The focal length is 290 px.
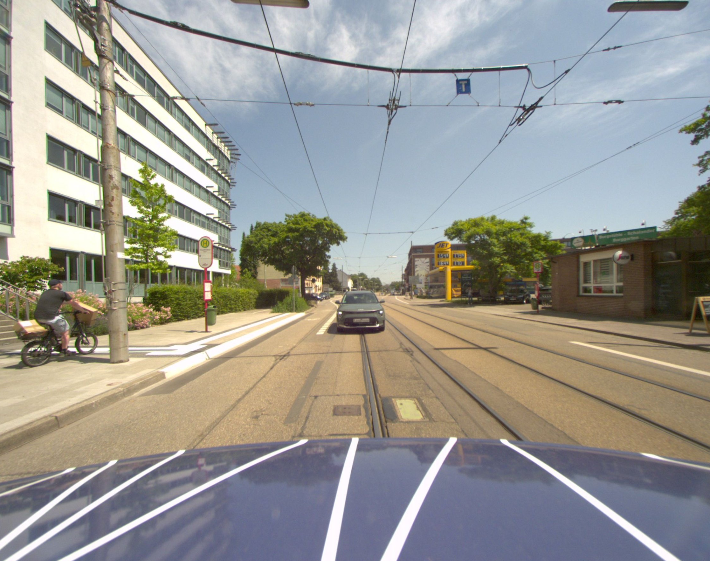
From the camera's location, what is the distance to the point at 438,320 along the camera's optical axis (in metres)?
17.0

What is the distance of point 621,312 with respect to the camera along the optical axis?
13.4 metres

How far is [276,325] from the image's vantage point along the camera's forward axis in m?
14.0

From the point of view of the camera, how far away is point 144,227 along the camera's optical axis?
13.7 metres

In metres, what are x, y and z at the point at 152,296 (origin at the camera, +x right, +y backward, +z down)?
(-9.46, -13.43, 0.78)

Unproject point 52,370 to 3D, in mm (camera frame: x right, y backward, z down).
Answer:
(-6478, -6112, 1935)

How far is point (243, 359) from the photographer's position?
755 centimetres

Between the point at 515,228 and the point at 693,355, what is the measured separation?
853 inches

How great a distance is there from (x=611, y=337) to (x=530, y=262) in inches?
717

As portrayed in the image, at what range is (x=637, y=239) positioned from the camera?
1403cm

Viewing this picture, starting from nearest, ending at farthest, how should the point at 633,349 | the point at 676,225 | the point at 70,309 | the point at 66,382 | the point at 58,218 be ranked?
the point at 66,382 < the point at 70,309 < the point at 633,349 < the point at 58,218 < the point at 676,225

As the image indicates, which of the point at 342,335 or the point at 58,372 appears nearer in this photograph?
the point at 58,372

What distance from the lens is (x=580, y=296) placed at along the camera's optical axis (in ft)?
52.5

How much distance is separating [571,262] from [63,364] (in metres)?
21.5

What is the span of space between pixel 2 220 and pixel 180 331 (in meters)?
10.9

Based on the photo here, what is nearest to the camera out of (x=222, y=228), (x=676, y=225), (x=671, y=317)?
(x=671, y=317)

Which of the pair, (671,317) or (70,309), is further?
(671,317)

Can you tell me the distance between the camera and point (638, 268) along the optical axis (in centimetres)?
1265

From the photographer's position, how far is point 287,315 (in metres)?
19.8

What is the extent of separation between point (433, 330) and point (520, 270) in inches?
954

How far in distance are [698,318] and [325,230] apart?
871 inches

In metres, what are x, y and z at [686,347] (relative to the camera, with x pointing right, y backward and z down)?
(9.48, -8.19, 1.91)
